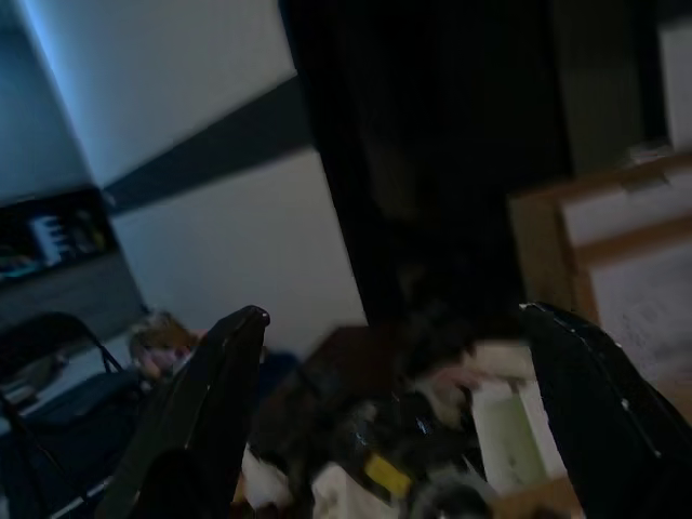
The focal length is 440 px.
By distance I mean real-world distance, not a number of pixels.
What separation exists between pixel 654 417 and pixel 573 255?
384mm

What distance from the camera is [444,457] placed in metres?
0.41

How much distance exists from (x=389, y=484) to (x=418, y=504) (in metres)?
0.04

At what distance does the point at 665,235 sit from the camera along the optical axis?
41.6 cm

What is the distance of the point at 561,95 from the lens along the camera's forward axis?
829 mm

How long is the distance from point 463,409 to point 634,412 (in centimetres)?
44.2

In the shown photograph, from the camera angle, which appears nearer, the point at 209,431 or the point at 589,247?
the point at 209,431

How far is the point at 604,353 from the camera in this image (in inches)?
3.11

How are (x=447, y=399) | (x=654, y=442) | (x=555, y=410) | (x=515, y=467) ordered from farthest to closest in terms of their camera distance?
(x=447, y=399) → (x=515, y=467) → (x=555, y=410) → (x=654, y=442)

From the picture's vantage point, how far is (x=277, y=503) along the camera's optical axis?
1.447 ft

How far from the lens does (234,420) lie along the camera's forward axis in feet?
0.28

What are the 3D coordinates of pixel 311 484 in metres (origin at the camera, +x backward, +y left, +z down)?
(-0.411, 0.037, 0.212)

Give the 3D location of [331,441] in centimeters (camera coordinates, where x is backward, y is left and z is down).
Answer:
(-47.1, 2.1, 19.6)

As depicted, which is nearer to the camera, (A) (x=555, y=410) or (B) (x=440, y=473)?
(A) (x=555, y=410)

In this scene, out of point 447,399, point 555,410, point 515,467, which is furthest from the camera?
point 447,399

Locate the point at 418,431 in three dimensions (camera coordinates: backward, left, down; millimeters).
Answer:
(-467, -72, 184)

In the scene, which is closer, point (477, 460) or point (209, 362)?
point (209, 362)

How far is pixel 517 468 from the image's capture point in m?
0.37

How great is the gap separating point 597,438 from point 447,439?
0.40 meters

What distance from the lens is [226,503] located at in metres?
0.08

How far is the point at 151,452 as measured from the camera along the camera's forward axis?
6.5 centimetres
